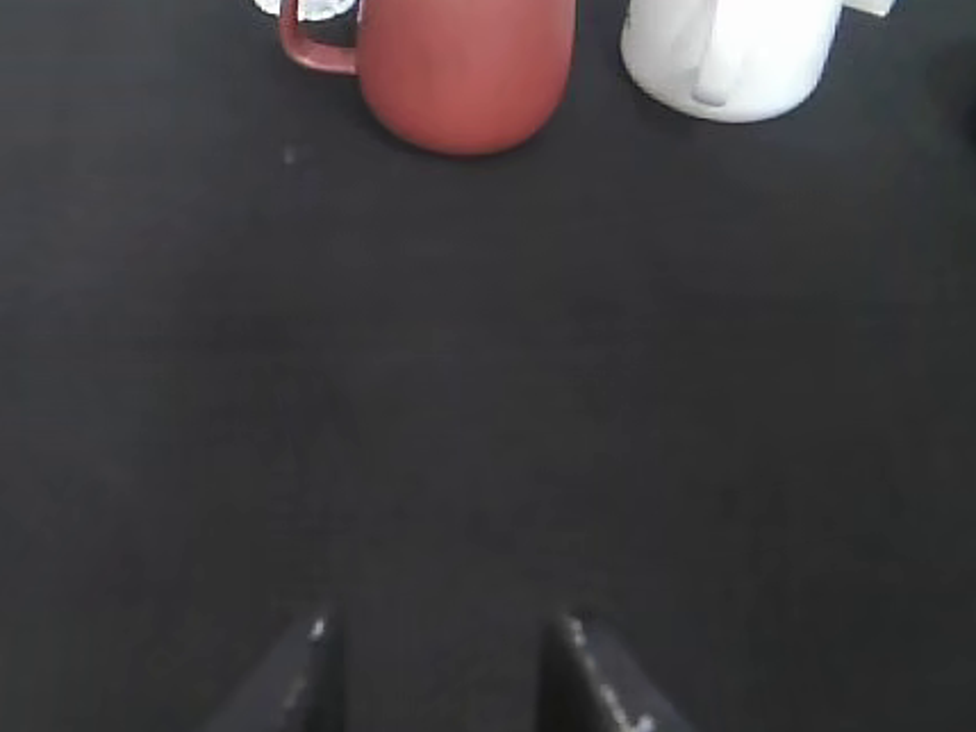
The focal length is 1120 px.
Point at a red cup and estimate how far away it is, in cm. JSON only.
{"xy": [458, 60], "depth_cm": 42.8}
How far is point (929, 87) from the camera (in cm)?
51.6
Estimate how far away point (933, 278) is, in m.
0.427
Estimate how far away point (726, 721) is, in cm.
30.2
